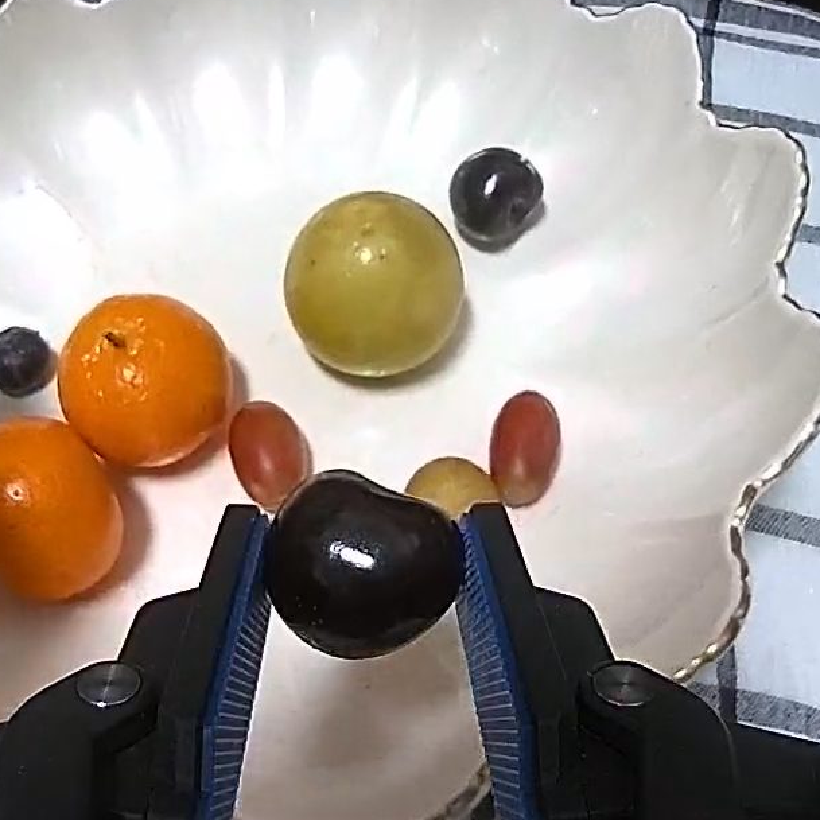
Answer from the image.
Operator: In a camera coordinate system whose z axis points into the scene, would the dark fruit at 361,564 sit at a higher z than the green round fruit at 376,267?
Robot: No
Operator: If an object at the centre and the white scalloped bowl at 159,132 were listed from right to left, would the white scalloped bowl at 159,132 be listed before or after the centre object?
Robot: After
Operator: Discarding the one that sits higher in the picture, which of the dark fruit at 361,564 or the green round fruit at 376,267 is kept?
Robot: The dark fruit
Operator: With +z pointing forward from the camera, does the dark fruit at 361,564 have the lesser z coordinate compared with the green round fruit at 376,267?
Robot: Yes
